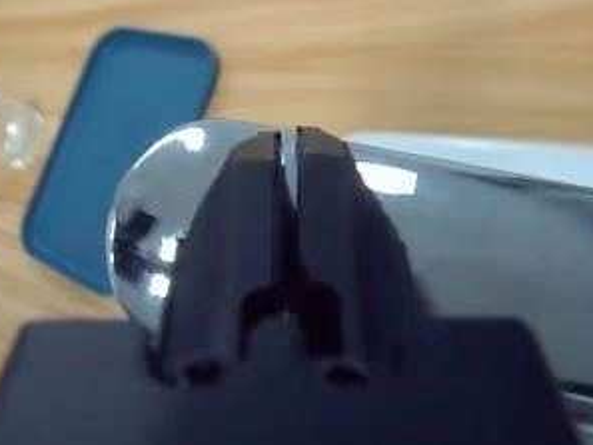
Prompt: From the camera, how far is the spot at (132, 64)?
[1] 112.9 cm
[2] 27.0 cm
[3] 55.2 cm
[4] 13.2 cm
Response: [3]

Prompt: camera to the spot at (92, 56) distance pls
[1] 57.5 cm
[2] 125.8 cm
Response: [1]

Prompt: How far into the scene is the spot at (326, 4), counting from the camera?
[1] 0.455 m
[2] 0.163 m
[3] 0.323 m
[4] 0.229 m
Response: [1]

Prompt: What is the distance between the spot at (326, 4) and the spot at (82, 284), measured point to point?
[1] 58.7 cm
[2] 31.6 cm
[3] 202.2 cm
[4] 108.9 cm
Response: [2]

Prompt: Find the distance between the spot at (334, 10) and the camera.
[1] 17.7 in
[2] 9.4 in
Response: [1]

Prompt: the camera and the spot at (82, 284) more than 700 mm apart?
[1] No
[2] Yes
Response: [1]

